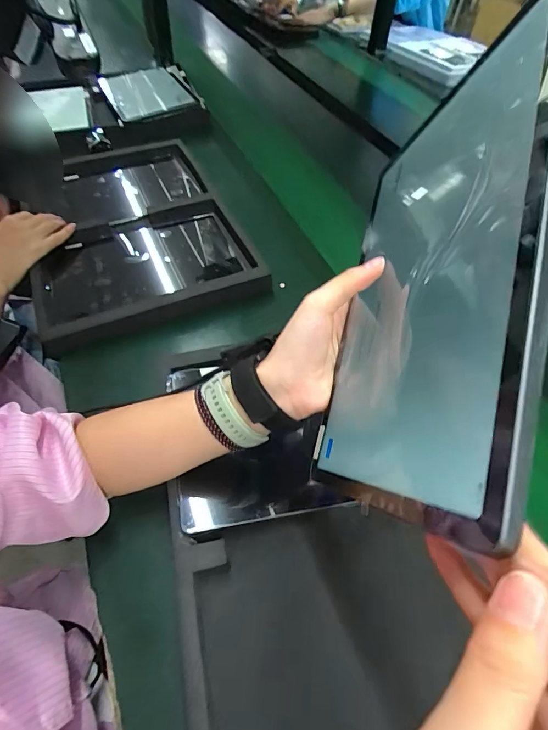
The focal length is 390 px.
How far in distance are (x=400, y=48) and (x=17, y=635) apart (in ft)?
5.199

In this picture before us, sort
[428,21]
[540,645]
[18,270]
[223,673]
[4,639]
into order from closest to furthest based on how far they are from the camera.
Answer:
[540,645], [4,639], [223,673], [18,270], [428,21]

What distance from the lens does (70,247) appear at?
578 millimetres

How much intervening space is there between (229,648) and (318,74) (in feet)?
4.645

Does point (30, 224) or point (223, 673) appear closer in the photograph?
point (223, 673)

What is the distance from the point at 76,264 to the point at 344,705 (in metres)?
0.579

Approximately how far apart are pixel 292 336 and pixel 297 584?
217mm

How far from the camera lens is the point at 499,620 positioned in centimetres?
11.2

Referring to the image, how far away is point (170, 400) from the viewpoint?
1.063 feet

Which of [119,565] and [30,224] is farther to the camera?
[30,224]

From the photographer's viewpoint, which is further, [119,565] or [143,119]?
[143,119]

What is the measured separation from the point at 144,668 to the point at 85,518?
138 millimetres

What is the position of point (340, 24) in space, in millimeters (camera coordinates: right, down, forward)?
(226, -1163, 1344)

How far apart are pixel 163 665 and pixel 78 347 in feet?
1.108

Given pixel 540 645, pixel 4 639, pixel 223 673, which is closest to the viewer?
pixel 540 645

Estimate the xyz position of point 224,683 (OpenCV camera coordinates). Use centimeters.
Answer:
(-3.8, 24.3, 30.1)

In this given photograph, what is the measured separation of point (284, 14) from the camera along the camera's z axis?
1339 millimetres

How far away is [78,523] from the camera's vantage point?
0.317 m

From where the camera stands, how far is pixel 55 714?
256 millimetres

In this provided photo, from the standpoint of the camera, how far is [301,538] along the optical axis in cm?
35.1

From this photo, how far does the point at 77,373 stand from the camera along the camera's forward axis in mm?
471

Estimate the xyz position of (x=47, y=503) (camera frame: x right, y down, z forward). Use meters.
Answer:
(-0.163, 0.100, 0.283)

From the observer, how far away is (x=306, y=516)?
1.170 ft
